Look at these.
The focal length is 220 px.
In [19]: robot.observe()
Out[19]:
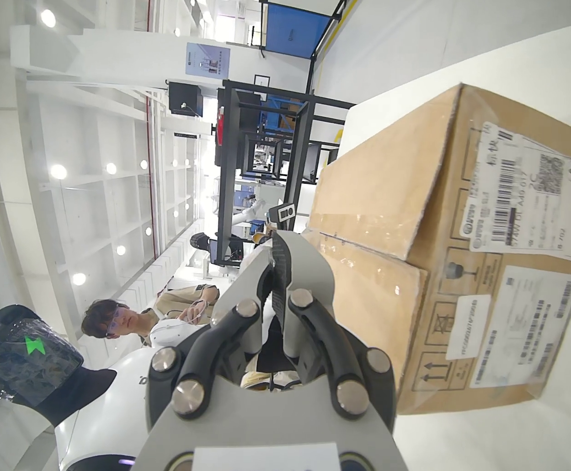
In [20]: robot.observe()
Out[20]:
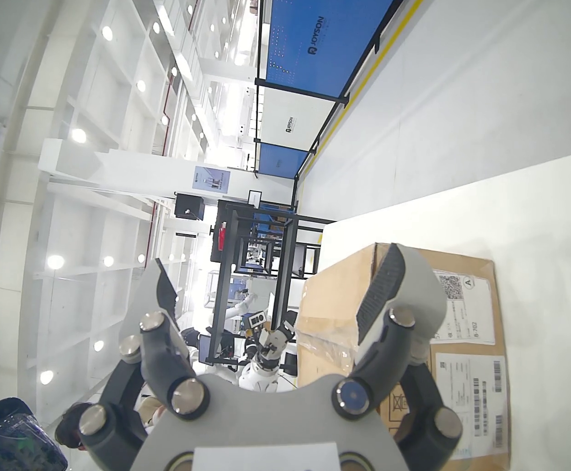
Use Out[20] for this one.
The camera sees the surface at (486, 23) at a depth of 0.88 meters.
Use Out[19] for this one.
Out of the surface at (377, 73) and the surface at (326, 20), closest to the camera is the surface at (377, 73).
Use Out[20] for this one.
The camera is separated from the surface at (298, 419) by 0.05 meters.
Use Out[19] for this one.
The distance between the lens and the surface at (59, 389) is 0.41 meters.
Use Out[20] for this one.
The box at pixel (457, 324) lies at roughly 0.23 meters from the camera.
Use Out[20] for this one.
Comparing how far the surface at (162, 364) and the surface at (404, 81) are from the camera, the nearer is the surface at (162, 364).
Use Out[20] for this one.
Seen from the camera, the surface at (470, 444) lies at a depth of 0.20 meters.
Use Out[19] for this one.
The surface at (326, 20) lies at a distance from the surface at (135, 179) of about 4.58 meters.
